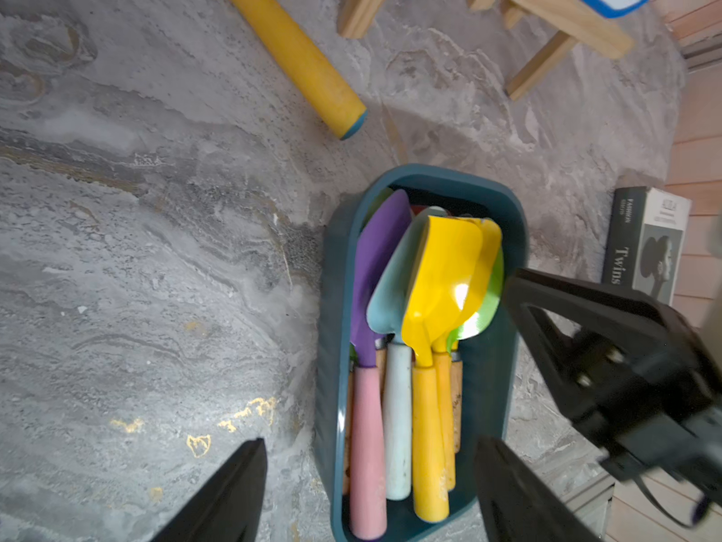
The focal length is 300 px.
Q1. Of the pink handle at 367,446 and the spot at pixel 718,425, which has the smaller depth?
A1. The spot at pixel 718,425

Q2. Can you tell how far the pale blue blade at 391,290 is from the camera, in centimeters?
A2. ~20.4 cm

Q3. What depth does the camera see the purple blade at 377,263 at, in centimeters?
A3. ~20.3 cm

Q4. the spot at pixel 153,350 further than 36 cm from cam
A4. No

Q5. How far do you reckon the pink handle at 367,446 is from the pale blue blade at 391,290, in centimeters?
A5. ~9.7 cm

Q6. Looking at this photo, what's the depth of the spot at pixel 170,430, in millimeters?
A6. ~187 mm

